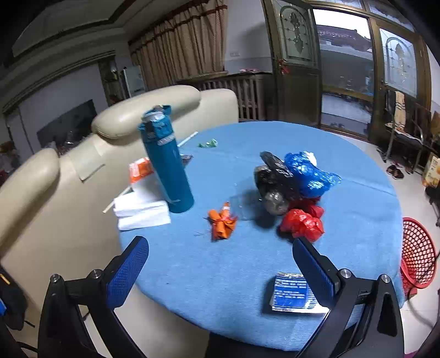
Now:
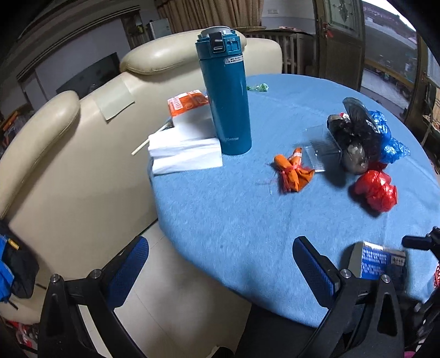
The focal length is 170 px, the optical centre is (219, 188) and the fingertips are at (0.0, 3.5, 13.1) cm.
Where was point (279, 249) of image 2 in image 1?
[209, 283]
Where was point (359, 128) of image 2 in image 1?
[273, 177]
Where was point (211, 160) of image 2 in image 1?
[161, 218]
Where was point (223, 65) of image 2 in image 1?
[158, 146]
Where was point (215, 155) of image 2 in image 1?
[164, 214]
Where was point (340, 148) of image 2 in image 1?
[261, 196]
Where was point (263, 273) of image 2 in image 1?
[196, 301]
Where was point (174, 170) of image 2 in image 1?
[134, 227]
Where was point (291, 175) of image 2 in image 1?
[218, 226]
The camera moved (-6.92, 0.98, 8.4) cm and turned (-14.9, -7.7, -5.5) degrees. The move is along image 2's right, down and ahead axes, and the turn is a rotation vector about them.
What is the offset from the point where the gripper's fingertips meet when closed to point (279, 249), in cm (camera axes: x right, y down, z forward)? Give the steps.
Same point in image 1: (209, 283)
Lens distortion: too large to triangulate
Depth ≈ 19.8 cm
Right of the camera ≈ 7.8 cm
Down from the camera ≈ 7.7 cm
Offset = (right, down, depth) - fingertips = (7.8, 7.7, 19.8) - (0.0, 3.5, 13.1) = (7.8, 4.2, 6.7) cm
Would the fingertips close on that exact spot? no
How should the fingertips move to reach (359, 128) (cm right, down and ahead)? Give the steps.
Same point in image 1: (273, 177)
Lens distortion: too large to triangulate
Depth ≈ 18.4 cm
Right of the camera ≈ 21.9 cm
Down from the camera ≈ -9.4 cm
Offset = (right, down, depth) - fingertips = (21.9, -9.4, 18.4) - (0.0, 3.5, 13.1) = (21.9, -12.9, 5.3) cm
Would the fingertips close on that exact spot? no
